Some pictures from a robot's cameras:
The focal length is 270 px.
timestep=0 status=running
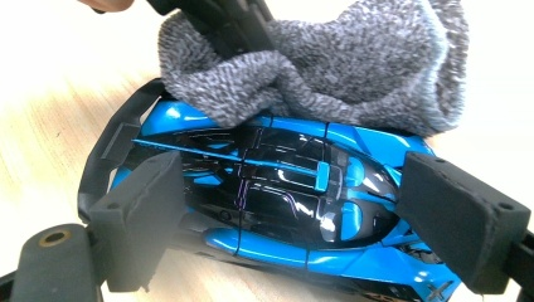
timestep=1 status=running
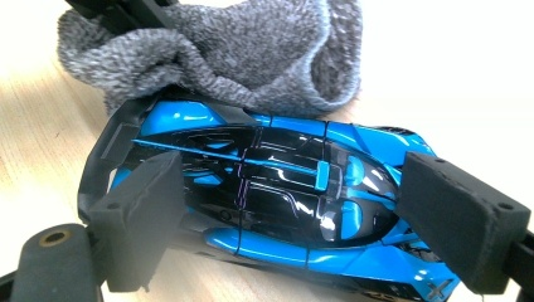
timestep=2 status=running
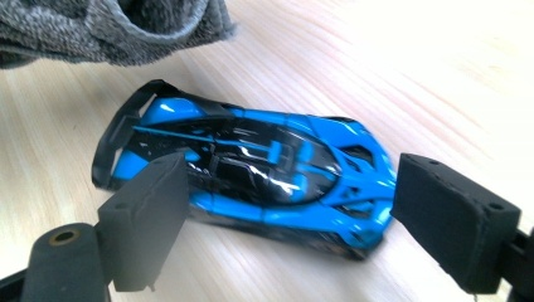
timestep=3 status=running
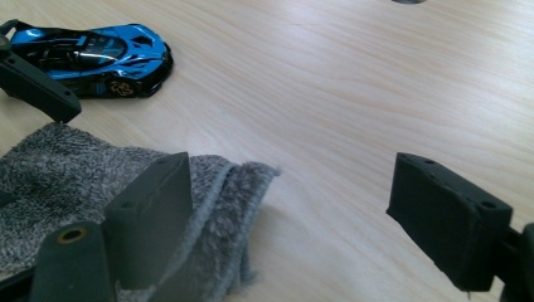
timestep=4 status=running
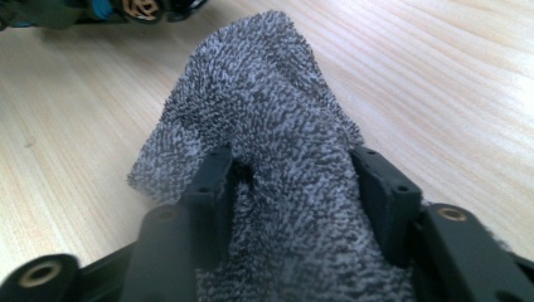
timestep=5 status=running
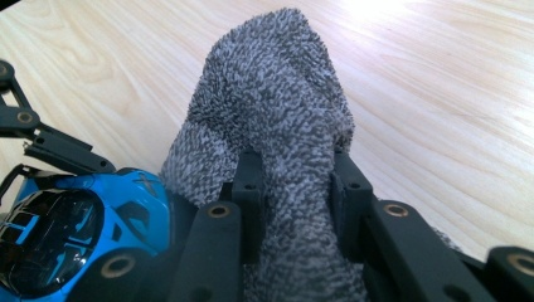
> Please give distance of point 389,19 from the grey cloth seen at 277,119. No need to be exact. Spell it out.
eight inches
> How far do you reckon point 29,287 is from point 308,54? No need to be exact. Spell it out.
five inches
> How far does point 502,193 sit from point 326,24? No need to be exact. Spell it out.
seven inches
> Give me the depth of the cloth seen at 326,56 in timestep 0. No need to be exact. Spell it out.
four inches
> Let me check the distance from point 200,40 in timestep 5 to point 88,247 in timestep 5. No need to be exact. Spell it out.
eight inches
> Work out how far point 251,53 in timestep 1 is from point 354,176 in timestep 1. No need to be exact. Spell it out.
three inches
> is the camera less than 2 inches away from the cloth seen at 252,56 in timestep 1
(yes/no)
no
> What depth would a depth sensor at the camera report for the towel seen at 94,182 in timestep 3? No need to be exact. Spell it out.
five inches
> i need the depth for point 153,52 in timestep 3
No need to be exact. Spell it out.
nine inches
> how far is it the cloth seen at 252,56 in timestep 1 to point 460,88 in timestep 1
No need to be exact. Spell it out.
five inches
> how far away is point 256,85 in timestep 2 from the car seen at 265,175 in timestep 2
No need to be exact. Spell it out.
three inches
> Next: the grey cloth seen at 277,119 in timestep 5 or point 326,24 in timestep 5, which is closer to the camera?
the grey cloth seen at 277,119 in timestep 5
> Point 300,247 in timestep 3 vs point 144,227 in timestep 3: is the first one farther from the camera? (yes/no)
yes
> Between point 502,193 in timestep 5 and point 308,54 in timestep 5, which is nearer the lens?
point 308,54 in timestep 5
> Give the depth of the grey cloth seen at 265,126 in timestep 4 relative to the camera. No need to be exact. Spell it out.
three inches
